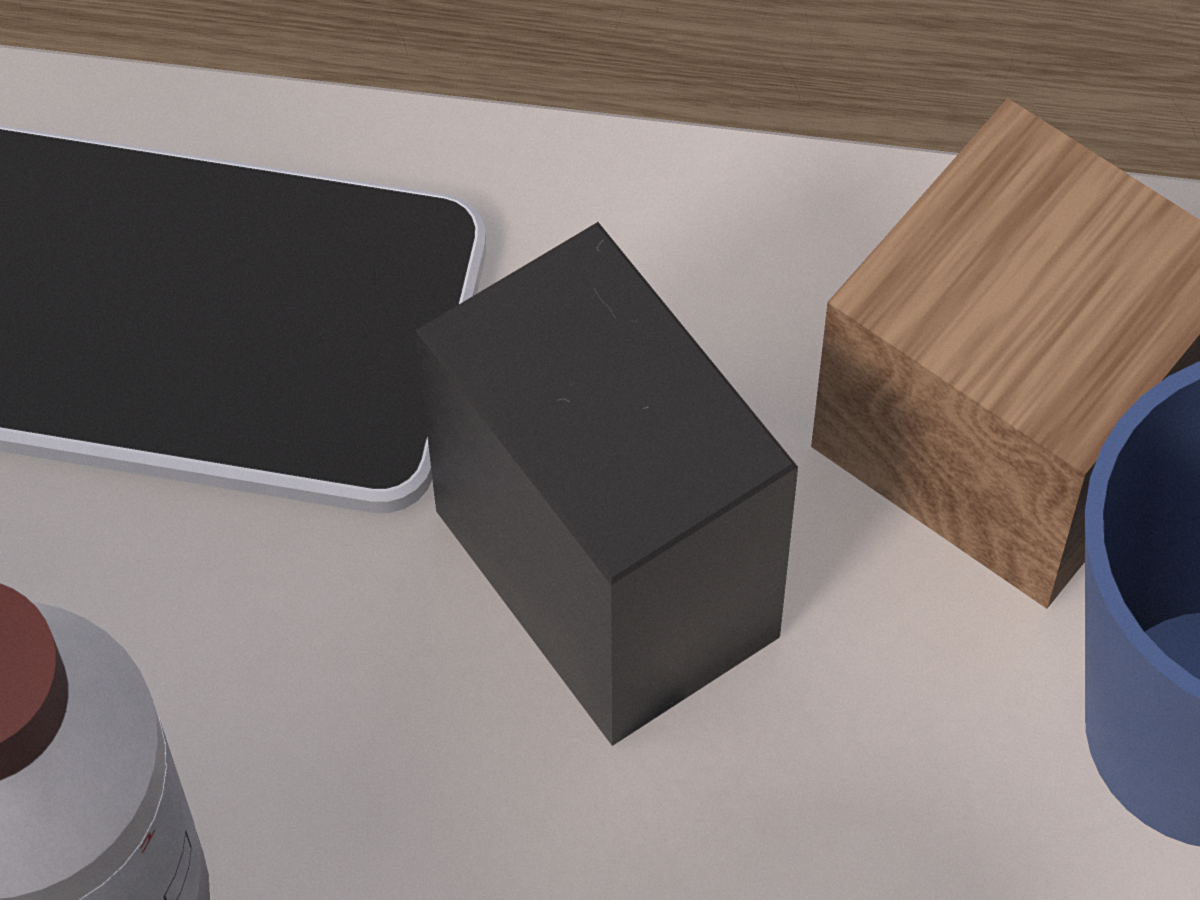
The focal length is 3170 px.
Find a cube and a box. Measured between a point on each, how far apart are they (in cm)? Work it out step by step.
Cube: pixel (1008, 344), depth ≈ 57.6 cm
Box: pixel (607, 480), depth ≈ 54.5 cm
Difference in the image plane ≈ 7.7 cm
Depth difference = 57.6 - 54.5 = 3.1 cm
Straight-line distance = √(difference in the image plane² + depth difference²) = √(7.7² + 3.1²) = 8.3 cm
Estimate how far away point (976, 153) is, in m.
0.595
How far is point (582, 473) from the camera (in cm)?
54.6
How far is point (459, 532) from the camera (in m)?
0.615
